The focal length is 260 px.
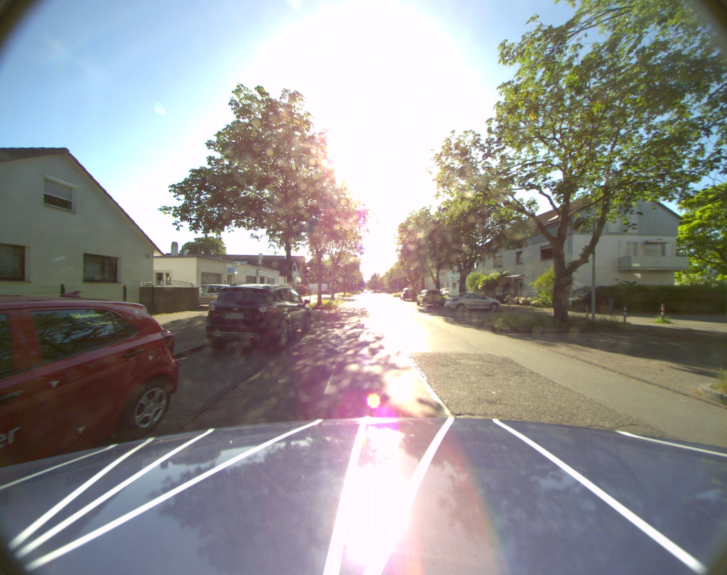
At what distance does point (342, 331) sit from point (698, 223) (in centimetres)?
3213

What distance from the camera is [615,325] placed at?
9870 millimetres

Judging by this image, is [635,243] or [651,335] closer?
[651,335]

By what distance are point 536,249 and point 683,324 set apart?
1351cm

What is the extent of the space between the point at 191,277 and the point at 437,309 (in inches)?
740

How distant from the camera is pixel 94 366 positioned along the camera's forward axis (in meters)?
2.41

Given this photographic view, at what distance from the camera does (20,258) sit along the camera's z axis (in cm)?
899

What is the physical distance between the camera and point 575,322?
1031 centimetres

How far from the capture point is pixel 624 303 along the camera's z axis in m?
16.8

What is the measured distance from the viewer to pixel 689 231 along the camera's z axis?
2204 centimetres

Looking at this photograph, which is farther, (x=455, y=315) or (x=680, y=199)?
(x=455, y=315)

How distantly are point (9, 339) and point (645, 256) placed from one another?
32047 mm

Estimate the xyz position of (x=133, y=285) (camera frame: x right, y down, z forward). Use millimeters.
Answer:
(-11844, -222, 13068)

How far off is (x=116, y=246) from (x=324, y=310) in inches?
451

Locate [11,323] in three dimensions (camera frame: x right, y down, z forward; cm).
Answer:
(-270, 25, 195)

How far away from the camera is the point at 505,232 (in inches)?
718

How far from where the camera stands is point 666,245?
68.4 ft

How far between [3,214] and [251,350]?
9.77 m

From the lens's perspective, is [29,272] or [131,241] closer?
[29,272]

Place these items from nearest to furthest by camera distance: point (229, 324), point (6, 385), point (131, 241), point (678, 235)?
point (6, 385)
point (229, 324)
point (131, 241)
point (678, 235)

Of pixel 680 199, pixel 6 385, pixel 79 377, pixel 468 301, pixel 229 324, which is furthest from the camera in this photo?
pixel 468 301

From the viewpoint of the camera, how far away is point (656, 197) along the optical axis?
9033 millimetres

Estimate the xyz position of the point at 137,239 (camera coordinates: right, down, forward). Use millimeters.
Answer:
(-11775, -2632, 13235)
